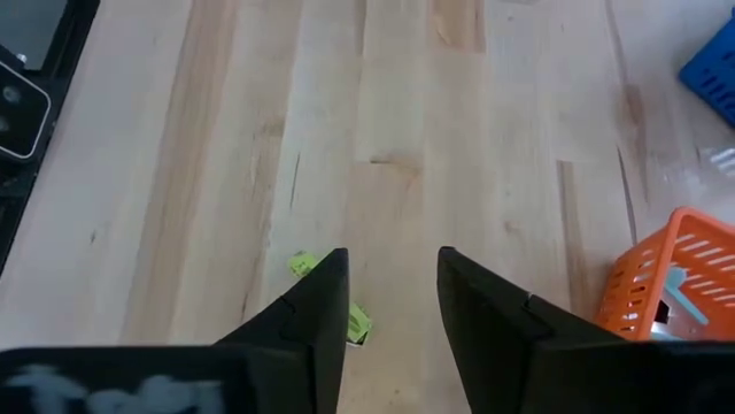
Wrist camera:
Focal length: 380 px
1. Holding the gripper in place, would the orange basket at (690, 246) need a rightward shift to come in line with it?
No
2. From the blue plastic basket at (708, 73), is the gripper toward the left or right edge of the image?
Left
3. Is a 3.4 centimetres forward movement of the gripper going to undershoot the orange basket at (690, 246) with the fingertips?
Yes
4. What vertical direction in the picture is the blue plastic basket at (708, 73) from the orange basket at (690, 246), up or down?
Up
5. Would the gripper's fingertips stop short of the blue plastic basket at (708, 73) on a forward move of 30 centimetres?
No
